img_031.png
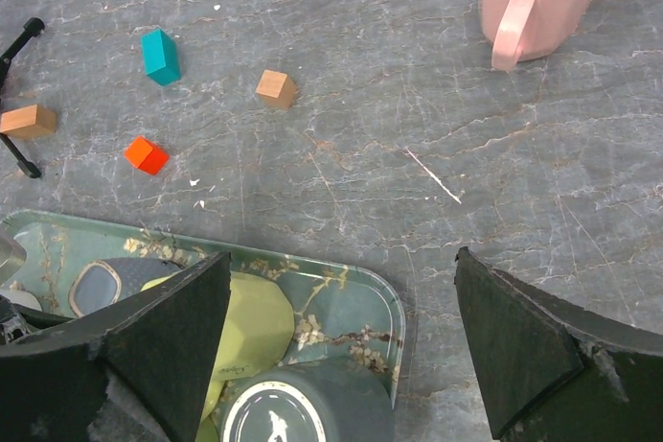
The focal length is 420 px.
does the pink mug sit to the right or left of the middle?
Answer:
Right.
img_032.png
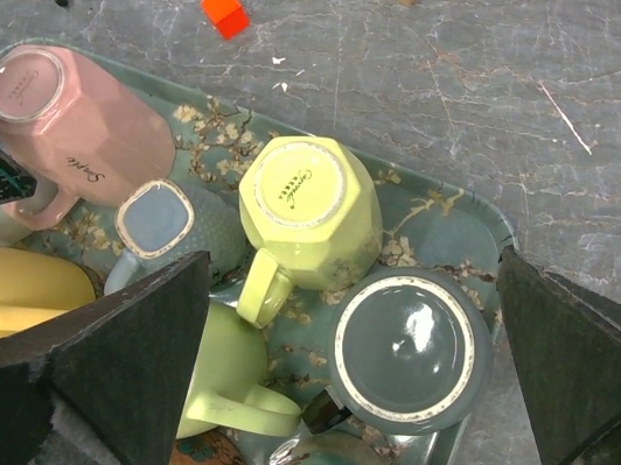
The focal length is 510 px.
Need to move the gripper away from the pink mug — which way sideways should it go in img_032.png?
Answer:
Right.
